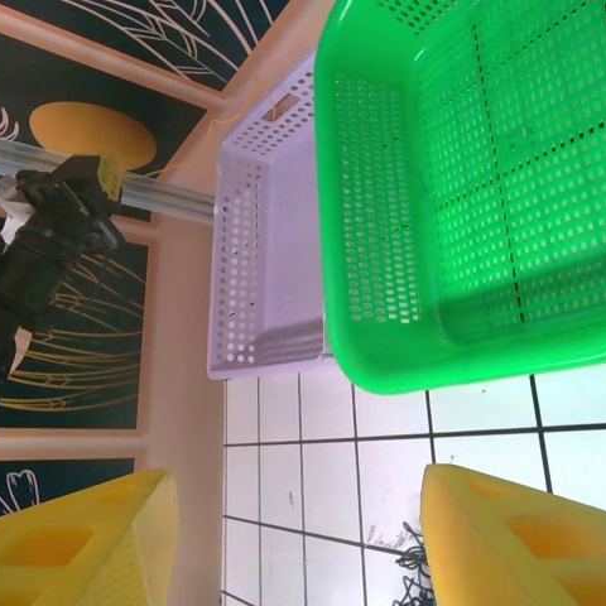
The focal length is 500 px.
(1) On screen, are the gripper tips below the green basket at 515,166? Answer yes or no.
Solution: yes
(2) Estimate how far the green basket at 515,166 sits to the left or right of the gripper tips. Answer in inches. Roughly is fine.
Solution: right: 7
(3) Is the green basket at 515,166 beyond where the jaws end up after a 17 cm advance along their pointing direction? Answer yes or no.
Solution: yes
